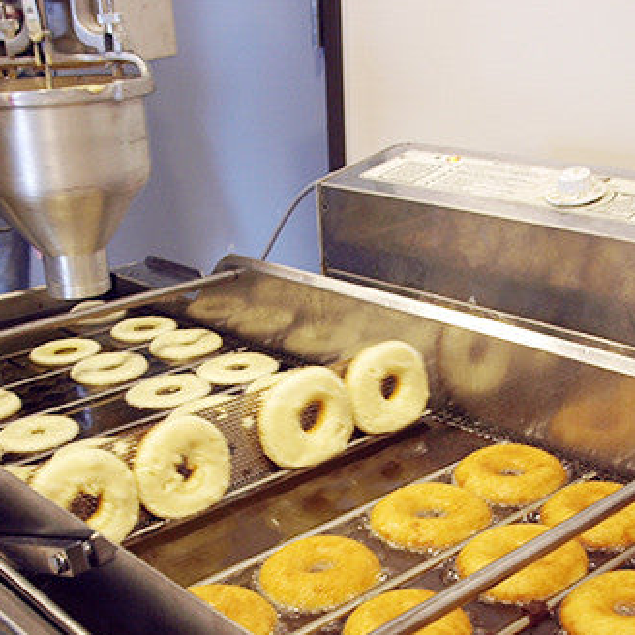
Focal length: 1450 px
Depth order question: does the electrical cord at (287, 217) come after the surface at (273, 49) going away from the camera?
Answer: Nope.
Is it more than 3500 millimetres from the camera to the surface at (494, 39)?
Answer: Nope.
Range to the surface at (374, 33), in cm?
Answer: Maybe 206.7 centimetres.
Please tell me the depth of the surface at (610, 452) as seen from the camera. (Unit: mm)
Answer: Roughly 1242 millimetres from the viewpoint.
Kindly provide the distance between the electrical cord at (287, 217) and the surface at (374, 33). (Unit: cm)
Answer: About 35.7 centimetres.
